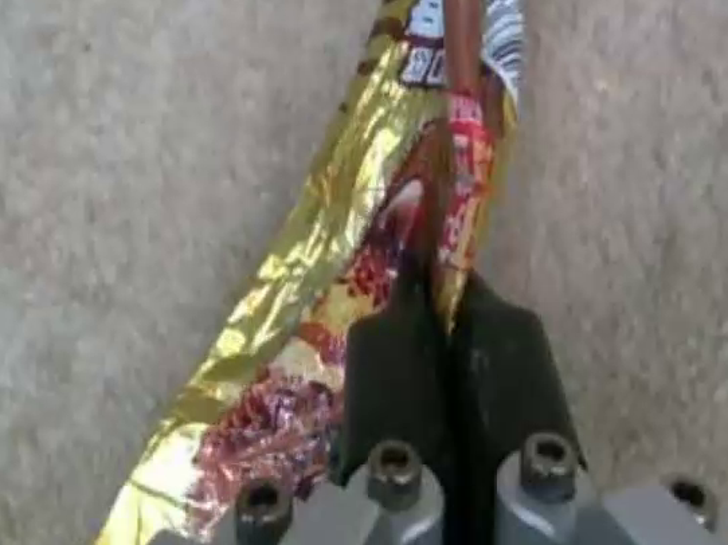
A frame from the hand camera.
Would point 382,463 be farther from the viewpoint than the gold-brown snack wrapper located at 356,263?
no

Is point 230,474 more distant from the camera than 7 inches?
no

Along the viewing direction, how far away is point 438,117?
~5.2 inches

